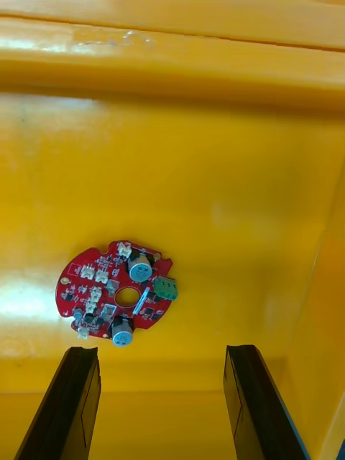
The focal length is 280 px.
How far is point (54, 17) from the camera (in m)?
0.108
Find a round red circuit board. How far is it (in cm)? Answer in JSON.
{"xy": [119, 299], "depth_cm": 22.6}
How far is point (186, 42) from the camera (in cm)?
11.4
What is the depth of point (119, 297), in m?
0.225
